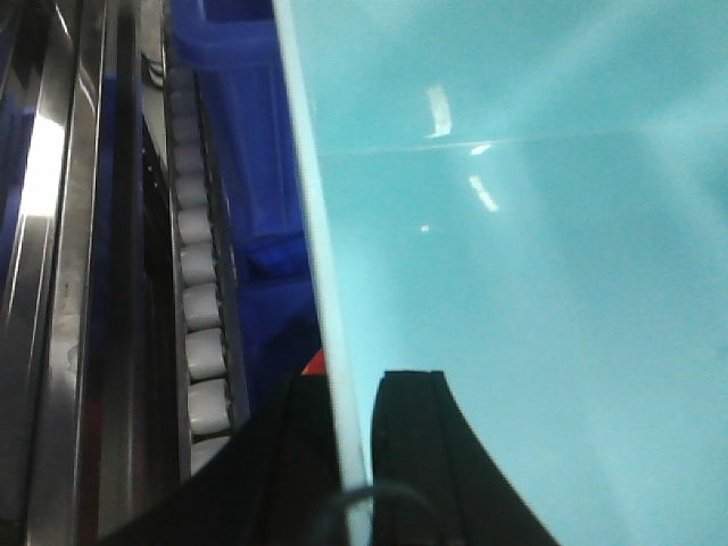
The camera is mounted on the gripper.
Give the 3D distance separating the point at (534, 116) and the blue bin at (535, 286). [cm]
Best guess: 7.4 centimeters.
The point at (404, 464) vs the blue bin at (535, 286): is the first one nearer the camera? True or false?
true
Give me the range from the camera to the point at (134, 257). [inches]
About 15.3 inches from the camera.
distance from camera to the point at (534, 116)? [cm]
Close to 24.1 centimeters.
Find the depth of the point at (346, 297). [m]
I'd estimate 0.220 meters.
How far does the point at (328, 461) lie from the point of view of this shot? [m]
The point at (328, 461) sits about 0.085 meters away.
